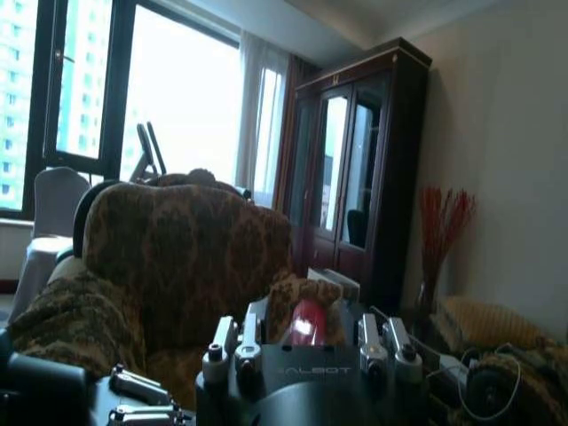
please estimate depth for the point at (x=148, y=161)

2.26 meters.

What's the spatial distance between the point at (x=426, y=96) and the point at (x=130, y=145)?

2.95 meters.

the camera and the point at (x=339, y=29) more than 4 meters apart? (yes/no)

No.

